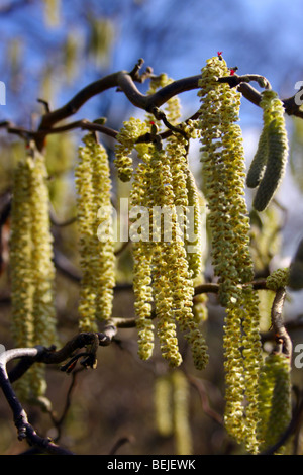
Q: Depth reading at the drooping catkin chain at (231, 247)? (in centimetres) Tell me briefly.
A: The depth is 23.7 cm.
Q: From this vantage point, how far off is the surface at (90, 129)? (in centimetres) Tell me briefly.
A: Approximately 31.5 cm.
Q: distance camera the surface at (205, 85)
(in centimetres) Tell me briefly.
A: It's 24.7 cm away.
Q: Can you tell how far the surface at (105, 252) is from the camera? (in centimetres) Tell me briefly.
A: Roughly 30.0 cm from the viewpoint.
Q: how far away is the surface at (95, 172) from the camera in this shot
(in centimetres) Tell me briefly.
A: Roughly 30.6 cm.
